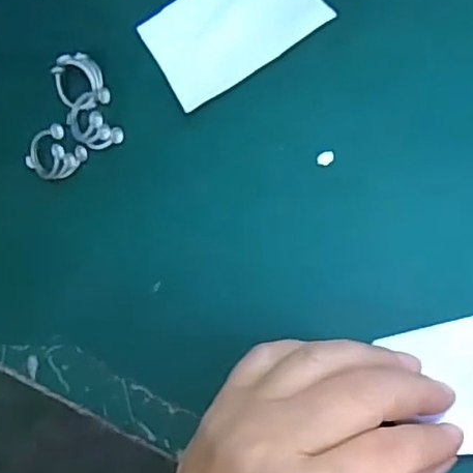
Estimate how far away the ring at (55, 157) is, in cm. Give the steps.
Edge pixels: (34, 135), (73, 175)
Real size ~ 2.4 cm
Size in pixels = sqrt((73 - 34)**2 + (175 - 135)**2) = 56 px
Focal length ~ 630 px
Depth = focal length * real size / size in pixels = 630 * 2.4 / 56 = 27.0 cm
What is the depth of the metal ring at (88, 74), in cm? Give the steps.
Edge pixels: (55, 89), (109, 89)
Real size ~ 2.3 cm
Size in pixels = 109 - 55 = 54 px
Depth = focal length * real size / size in pixels = 630 * 2.3 / 54 = 26.8 cm
